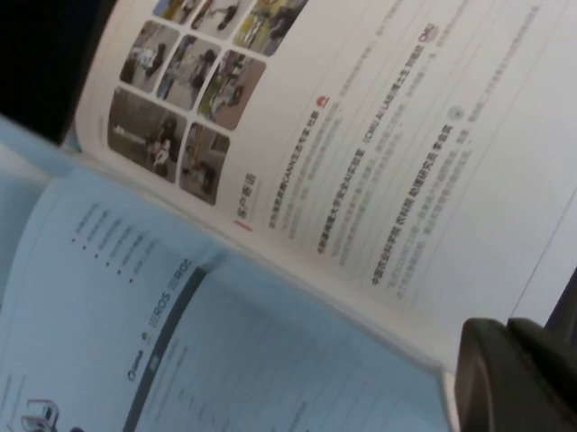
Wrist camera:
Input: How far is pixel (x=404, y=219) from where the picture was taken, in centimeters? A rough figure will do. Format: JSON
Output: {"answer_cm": 25}
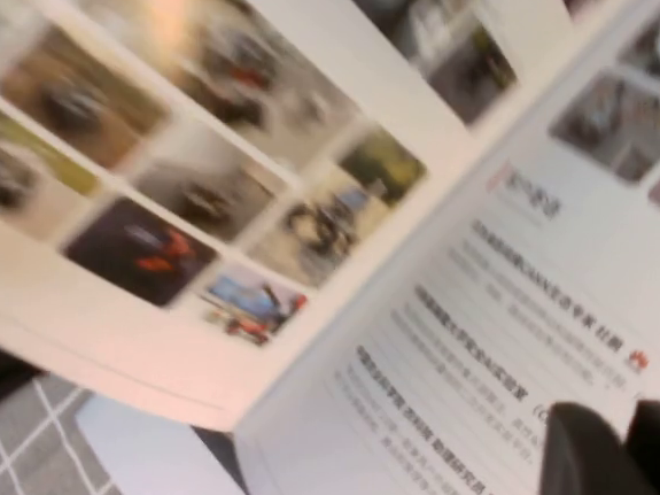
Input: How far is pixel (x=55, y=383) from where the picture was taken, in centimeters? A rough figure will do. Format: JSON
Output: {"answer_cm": 35}
